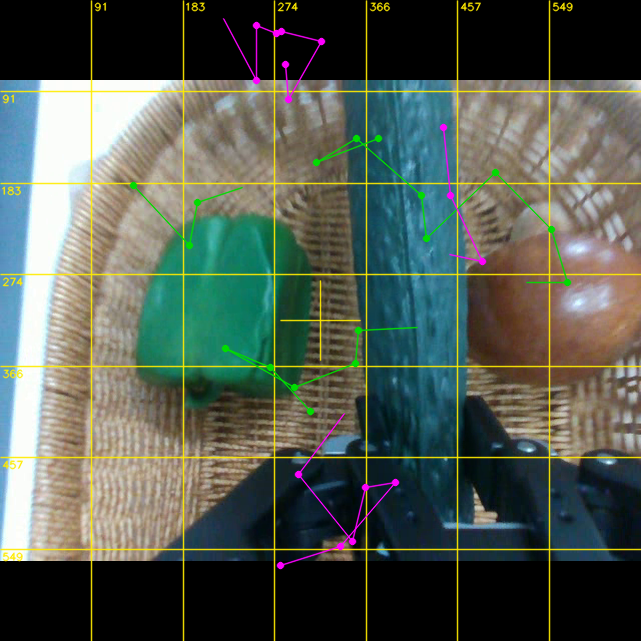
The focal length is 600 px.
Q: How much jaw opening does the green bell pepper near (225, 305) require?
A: 7.6 cm
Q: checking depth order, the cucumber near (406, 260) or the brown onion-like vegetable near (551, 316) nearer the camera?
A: the cucumber
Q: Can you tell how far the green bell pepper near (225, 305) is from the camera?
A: 26.4 cm
